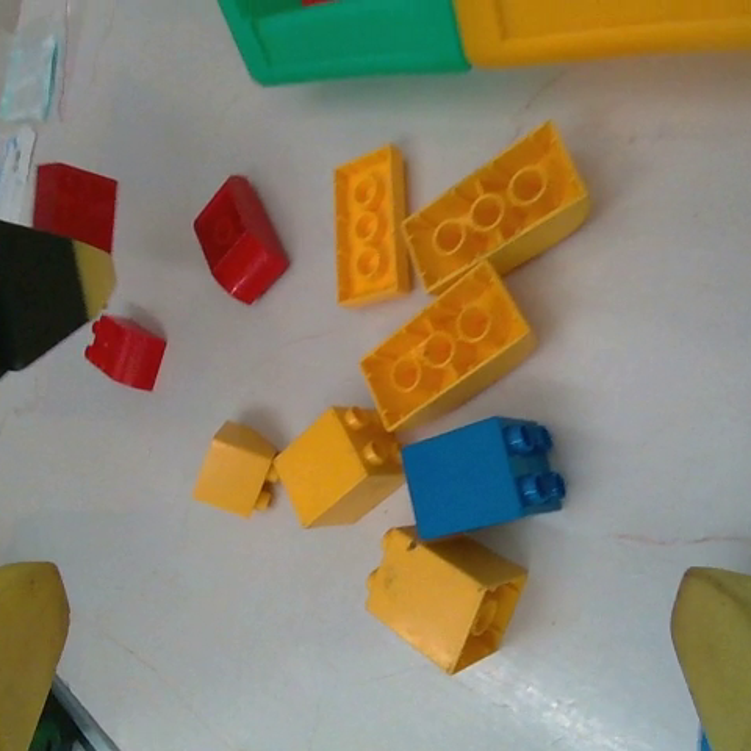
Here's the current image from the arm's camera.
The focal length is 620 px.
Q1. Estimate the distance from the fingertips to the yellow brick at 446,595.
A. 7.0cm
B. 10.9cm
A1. B.

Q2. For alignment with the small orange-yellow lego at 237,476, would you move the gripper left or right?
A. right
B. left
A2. B.

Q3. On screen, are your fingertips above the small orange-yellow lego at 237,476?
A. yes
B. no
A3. B.

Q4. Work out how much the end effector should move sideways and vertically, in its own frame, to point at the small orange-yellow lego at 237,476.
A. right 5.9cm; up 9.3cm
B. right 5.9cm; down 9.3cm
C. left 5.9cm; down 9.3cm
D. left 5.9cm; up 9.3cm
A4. C.

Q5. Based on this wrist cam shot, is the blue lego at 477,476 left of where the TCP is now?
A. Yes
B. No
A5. B.

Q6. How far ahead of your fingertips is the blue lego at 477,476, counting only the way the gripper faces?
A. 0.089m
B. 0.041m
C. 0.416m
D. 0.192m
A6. A.

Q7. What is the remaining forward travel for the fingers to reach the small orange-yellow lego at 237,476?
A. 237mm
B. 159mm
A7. B.

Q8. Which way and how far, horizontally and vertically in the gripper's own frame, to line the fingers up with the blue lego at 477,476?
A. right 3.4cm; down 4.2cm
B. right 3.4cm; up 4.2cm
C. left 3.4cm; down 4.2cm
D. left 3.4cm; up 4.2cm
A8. A.

